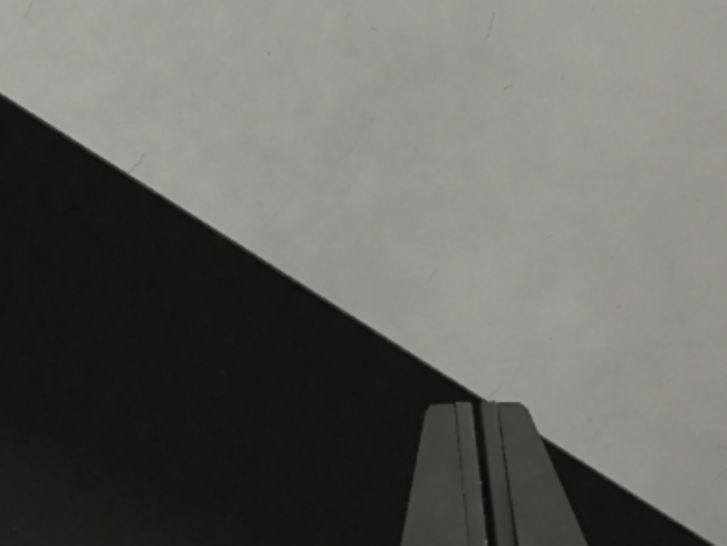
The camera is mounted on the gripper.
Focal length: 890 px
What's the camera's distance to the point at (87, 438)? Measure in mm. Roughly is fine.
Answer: 631 mm
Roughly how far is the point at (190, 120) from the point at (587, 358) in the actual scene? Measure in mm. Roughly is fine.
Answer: 165 mm
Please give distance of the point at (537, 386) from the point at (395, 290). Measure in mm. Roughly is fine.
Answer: 69 mm
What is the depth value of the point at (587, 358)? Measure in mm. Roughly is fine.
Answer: 327 mm
